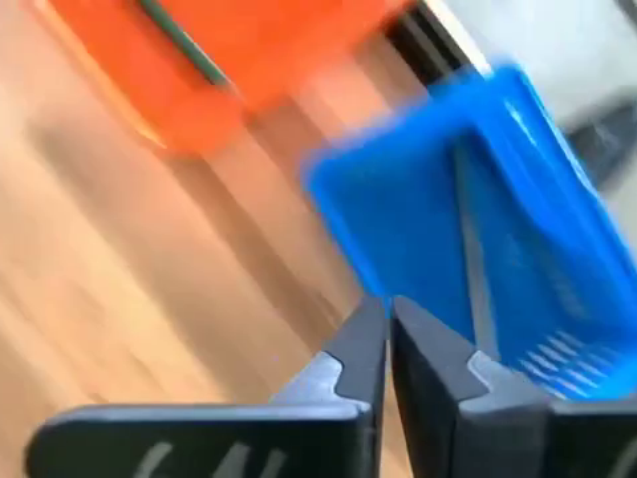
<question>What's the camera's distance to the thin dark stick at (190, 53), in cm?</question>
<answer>22.3 cm.</answer>
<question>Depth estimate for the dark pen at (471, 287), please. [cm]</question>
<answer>22.6 cm.</answer>
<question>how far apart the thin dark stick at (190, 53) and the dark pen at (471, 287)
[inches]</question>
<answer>7.5 in.</answer>
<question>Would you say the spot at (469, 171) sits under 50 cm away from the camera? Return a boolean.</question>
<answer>True</answer>
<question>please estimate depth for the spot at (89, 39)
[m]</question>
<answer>0.218 m.</answer>
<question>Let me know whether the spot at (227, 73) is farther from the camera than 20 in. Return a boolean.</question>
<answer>False</answer>
